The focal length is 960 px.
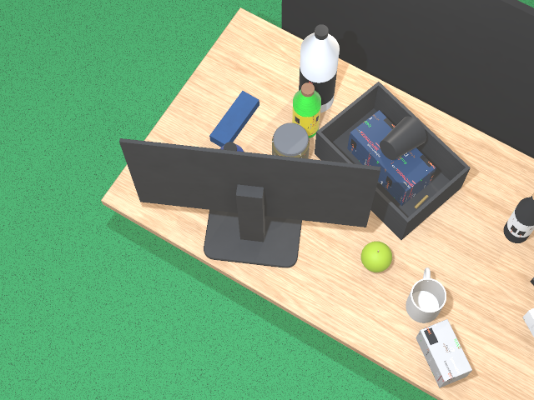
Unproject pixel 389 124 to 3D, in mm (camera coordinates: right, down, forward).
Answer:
(287, -177, 2262)

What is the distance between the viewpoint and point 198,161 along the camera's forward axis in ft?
6.31

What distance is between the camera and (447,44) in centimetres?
254.8

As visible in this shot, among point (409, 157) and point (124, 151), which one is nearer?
point (124, 151)

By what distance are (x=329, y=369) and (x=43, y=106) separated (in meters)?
1.32

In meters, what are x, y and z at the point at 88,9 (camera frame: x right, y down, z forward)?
(-0.641, -0.683, 3.452)

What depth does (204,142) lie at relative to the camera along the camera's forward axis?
235.3cm

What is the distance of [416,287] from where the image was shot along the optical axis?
2.16 metres

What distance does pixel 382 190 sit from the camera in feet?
7.54

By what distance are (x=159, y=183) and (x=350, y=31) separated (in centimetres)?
95.3

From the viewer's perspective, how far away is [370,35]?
2.72 metres

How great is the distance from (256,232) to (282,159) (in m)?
0.36

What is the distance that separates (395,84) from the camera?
2.87 meters

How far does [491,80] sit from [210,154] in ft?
3.33

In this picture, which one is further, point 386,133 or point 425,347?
point 386,133

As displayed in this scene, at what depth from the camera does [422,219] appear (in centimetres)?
224.7

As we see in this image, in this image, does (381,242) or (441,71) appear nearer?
(381,242)
